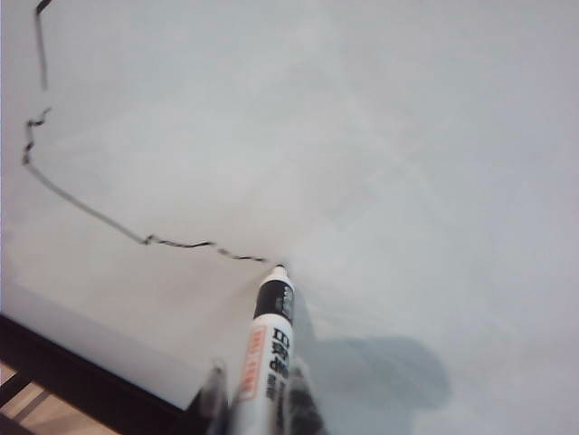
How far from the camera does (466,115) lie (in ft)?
0.42

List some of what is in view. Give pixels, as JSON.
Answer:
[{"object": "pen", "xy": [266, 345]}]

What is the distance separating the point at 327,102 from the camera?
147mm

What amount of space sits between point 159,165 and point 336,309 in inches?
4.39

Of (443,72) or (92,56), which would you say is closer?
(443,72)

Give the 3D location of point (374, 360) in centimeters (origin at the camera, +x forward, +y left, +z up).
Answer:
(20.3, -3.9, -7.1)

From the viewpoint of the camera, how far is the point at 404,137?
0.14 meters

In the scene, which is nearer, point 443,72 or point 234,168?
point 443,72

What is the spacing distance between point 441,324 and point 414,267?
0.03 m

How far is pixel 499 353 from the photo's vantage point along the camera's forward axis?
0.17m

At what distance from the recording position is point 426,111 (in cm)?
13.3

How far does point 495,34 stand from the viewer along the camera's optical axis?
115 millimetres

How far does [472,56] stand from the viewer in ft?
0.39

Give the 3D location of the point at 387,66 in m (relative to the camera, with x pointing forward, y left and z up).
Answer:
(0.132, -0.030, 0.048)

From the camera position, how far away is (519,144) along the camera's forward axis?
0.412 ft

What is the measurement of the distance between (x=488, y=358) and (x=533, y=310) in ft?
0.11

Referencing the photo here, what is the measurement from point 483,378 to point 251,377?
0.13 meters
